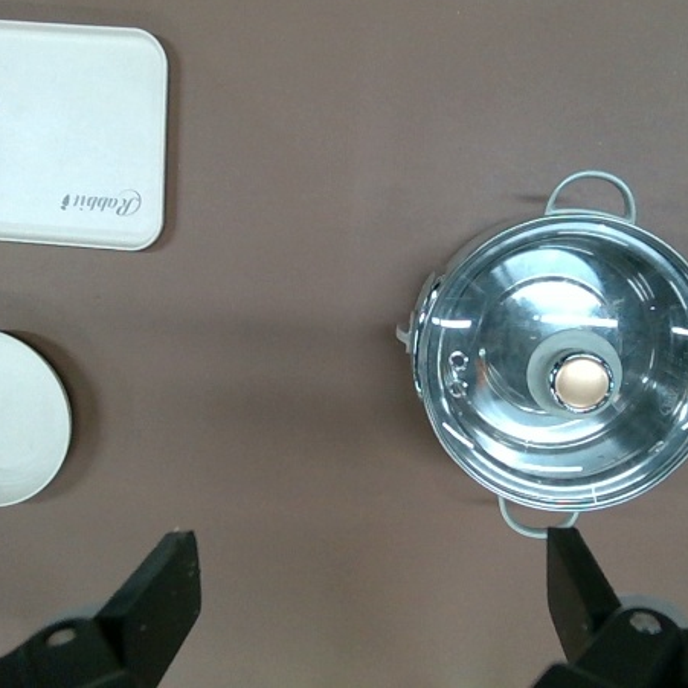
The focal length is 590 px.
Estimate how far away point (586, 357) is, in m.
0.422
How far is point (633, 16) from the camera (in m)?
0.558
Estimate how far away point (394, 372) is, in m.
0.618
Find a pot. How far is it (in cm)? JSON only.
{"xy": [572, 362], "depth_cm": 42.1}
